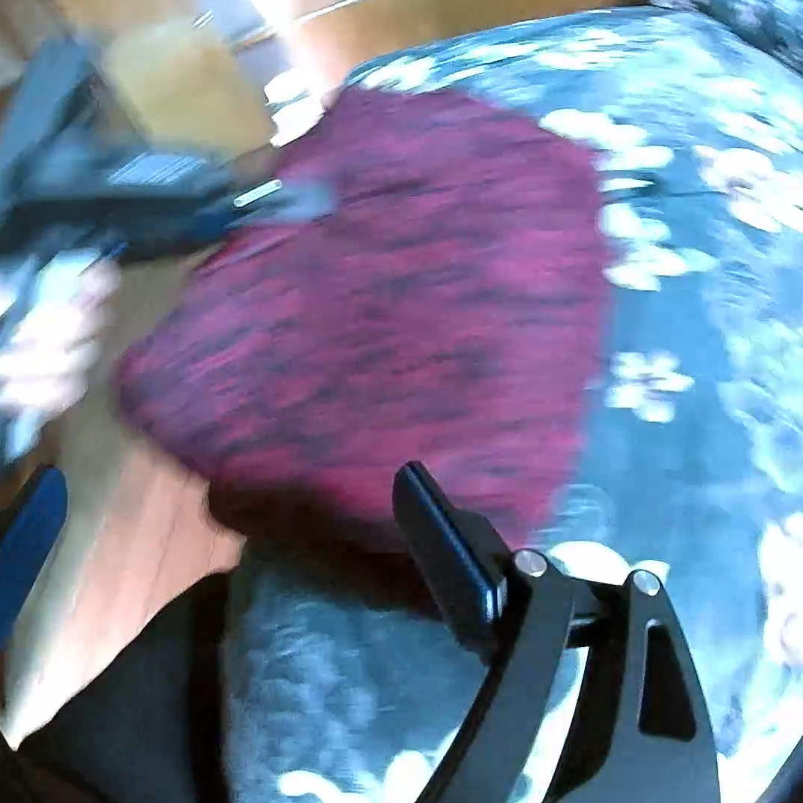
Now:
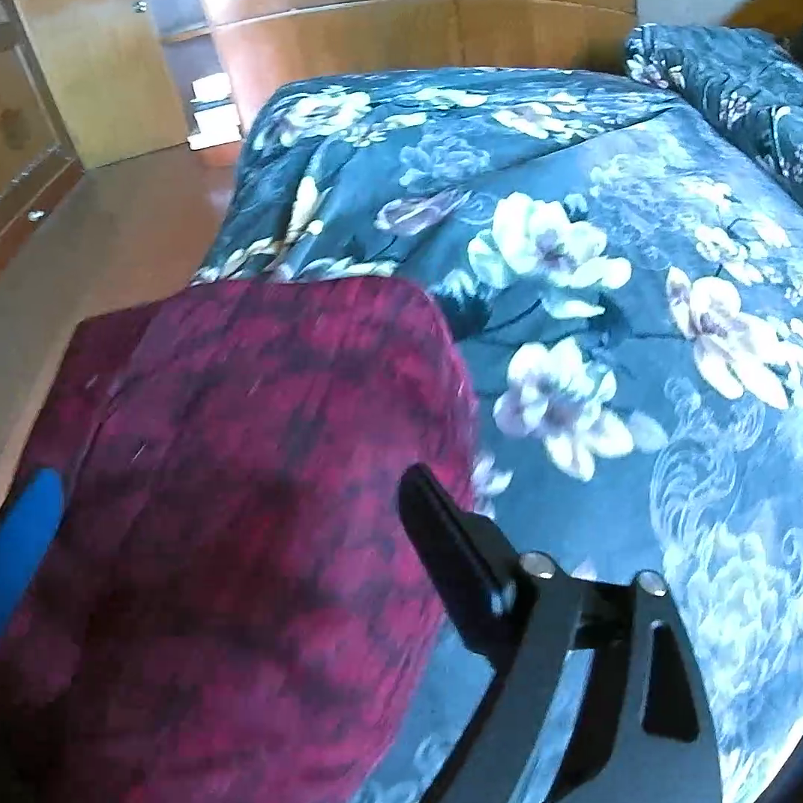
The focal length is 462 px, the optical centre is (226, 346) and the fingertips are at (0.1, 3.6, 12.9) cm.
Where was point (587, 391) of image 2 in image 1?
[642, 233]
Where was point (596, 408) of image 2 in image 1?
[652, 242]
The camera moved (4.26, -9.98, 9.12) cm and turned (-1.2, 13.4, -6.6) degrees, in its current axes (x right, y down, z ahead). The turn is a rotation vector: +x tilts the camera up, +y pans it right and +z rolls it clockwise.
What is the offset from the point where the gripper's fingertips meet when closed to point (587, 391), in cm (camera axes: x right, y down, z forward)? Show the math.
In image 1: (642, 233)
Lens distortion: too large to triangulate
Depth ≈ 24.0 cm
Right of the camera ≈ 24.4 cm
Down from the camera ≈ 3.0 cm
Offset = (right, down, depth) − fingertips = (24.4, 3.0, 24.0) − (0.1, 3.6, 12.9) = (24.3, -0.6, 11.1) cm
Between the fingers? no
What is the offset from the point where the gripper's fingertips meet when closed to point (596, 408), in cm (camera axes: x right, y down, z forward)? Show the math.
In image 1: (652, 242)
Lens distortion: too large to triangulate
Depth ≈ 22.9 cm
Right of the camera ≈ 24.3 cm
Down from the camera ≈ 4.1 cm
Offset = (right, down, depth) − fingertips = (24.3, 4.1, 22.9) − (0.1, 3.6, 12.9) = (24.2, 0.5, 10.0) cm
Between the fingers? no
